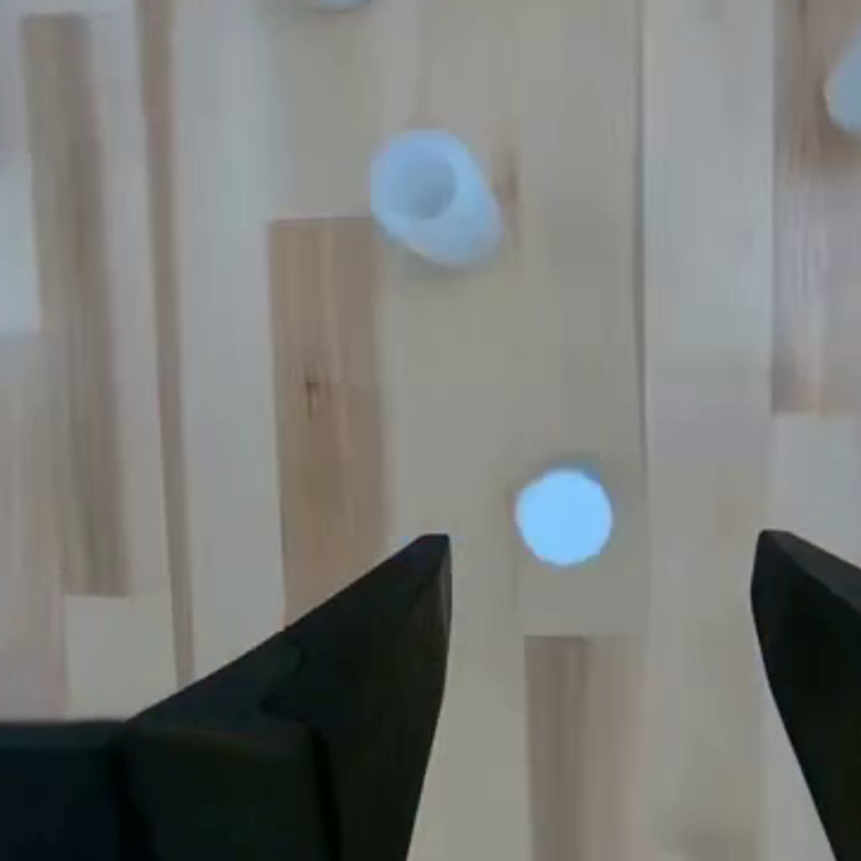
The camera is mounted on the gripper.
Along the camera's left-right direction, which way would the small bottle located at (431, 192) have to move to get closer to the white cap located at (563, 510): right or left?
right

If the robot must leave behind whichever item appears nearer the bottom of the photo, which of the white cap located at (563, 510) or the small bottle located at (431, 192) does it take?
the small bottle

In pixel coordinates, is x of the small bottle located at (431, 192) minus x of the white cap located at (563, 510) positive or negative?
negative

With y measured upward from the image's bottom edge, is the y of the small bottle located at (431, 192) less than the y of the white cap located at (563, 510)?
no

